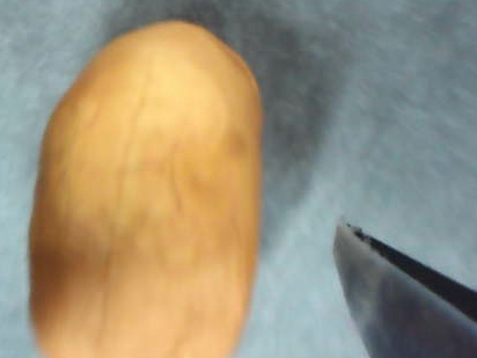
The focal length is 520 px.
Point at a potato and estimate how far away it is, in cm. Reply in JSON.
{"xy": [145, 226], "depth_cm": 10.6}
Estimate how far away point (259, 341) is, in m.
0.166
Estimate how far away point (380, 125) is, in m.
0.154
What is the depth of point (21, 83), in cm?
16.3
